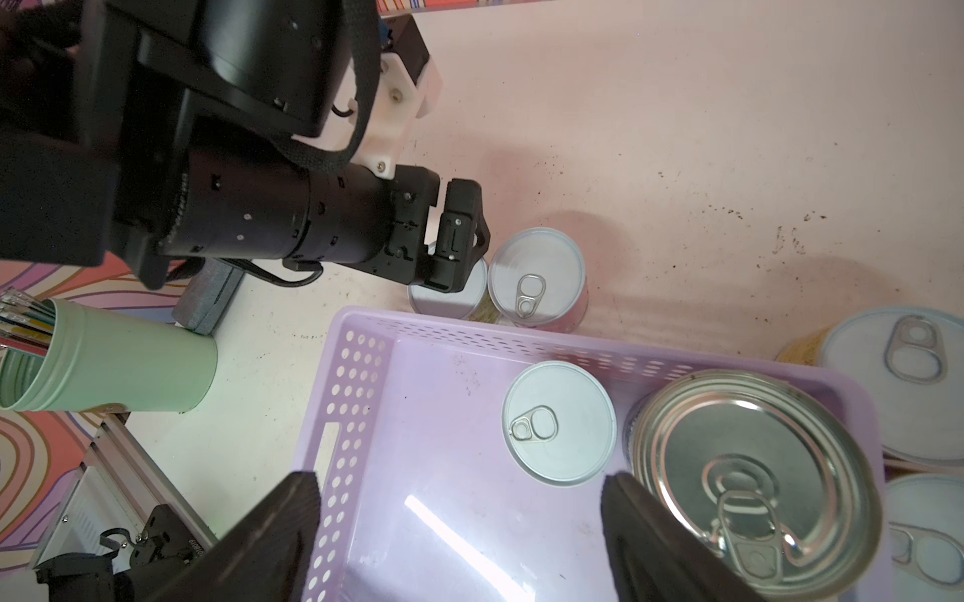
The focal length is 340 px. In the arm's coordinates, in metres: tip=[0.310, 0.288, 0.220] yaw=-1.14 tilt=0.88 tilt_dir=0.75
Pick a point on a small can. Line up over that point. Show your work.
Small can: pixel (537, 272)
Spot straight below the gripper: (546, 460)
Gap right in the picture ≈ 0.003 m
Gap up in the picture ≈ 0.127 m
Picture right, in the arm's axes = (cos(yaw), sin(yaw)) = (cos(-1.14), sin(-1.14)) = (0.418, -0.909)
Picture up, in the arm's axes = (-sin(yaw), cos(yaw)) = (0.909, 0.418)
Move = gap right × picture right + gap up × picture up = 0.003 × (0.418, -0.909) + 0.127 × (0.909, 0.418) = (0.117, 0.050) m
Target = tip + move = (0.310, 0.288) + (0.117, 0.050) = (0.427, 0.338) m
Length of the move = √(0.117² + 0.050²) = 0.127 m
Lined up before the move (within 0.02 m)? 0.127 ≥ 0.02, so no
